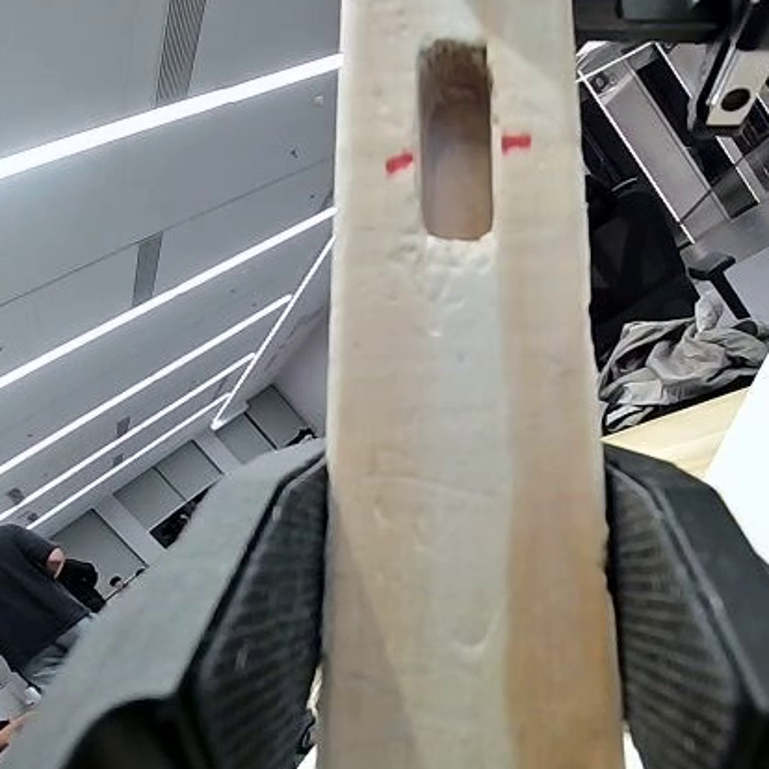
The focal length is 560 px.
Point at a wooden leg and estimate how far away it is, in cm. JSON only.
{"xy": [469, 745], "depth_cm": 7.1}
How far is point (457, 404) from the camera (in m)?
0.079
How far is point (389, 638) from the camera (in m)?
0.073
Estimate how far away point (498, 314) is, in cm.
8.2
